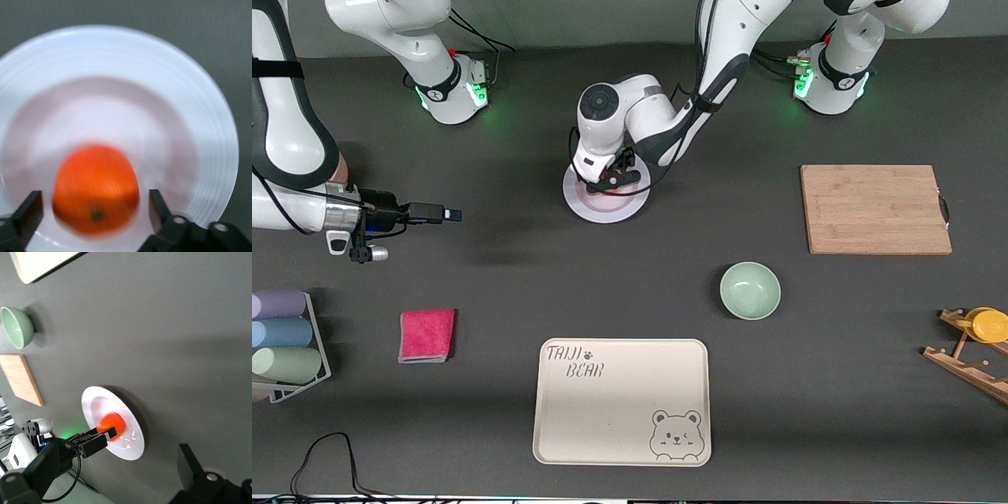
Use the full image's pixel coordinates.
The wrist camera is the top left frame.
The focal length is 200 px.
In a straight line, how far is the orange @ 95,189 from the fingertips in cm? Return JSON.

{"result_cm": 3.5}

